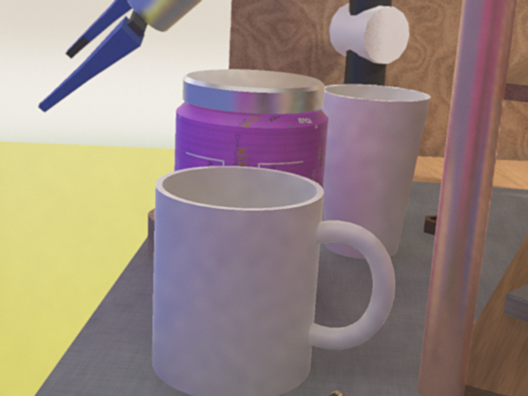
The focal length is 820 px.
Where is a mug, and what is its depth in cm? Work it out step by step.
Position in the image: (248, 280)
Edge pixels: (153, 279), (394, 284)
Span in pixels = √((394 − 153)² + (284 − 279)²) = 241 px
Actual span ≈ 10.9 cm
Depth = focal length × actual span / span in pixels = 820 × 10.9 / 241 = 37.1 cm
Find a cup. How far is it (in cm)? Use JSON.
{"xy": [371, 158], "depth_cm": 53.1}
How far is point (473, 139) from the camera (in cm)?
34.0
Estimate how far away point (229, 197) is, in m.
0.416
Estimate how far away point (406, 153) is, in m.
0.536
